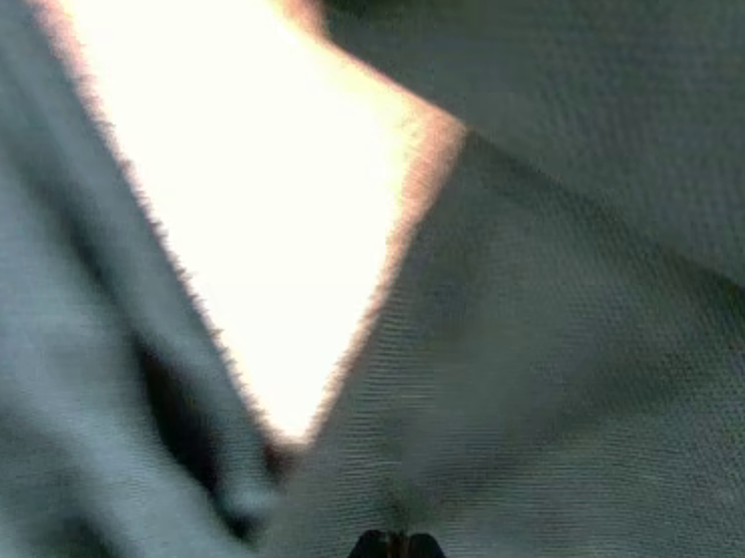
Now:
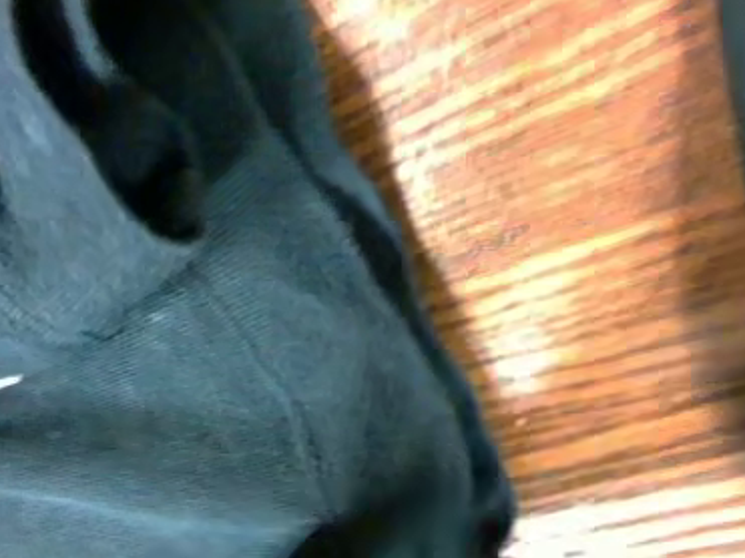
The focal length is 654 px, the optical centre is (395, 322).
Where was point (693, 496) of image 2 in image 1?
out of view
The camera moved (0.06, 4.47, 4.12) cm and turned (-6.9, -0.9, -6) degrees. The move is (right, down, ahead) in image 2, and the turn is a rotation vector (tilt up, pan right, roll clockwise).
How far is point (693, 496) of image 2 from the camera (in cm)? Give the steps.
Same point in image 1: out of view, so can't triangulate
Estimated depth: about 8.7 cm
